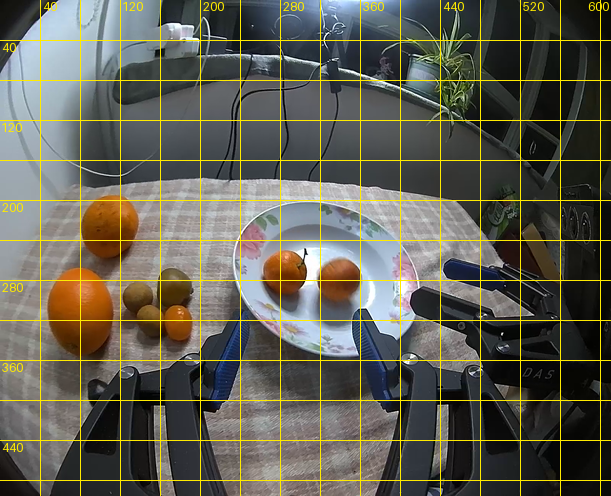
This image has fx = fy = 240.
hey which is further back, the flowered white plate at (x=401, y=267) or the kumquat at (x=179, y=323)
the flowered white plate
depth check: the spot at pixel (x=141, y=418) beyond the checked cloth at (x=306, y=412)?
no
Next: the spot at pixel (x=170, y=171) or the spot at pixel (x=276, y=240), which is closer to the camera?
the spot at pixel (x=276, y=240)
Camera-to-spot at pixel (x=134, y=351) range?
about 14.2 cm
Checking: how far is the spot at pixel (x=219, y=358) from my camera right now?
about 7.8 cm
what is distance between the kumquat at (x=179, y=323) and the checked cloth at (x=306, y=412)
about 11.6 cm
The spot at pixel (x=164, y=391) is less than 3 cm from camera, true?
no
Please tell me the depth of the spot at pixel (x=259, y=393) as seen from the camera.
about 14.6 cm
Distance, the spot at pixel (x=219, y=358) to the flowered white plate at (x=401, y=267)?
about 20.4 cm
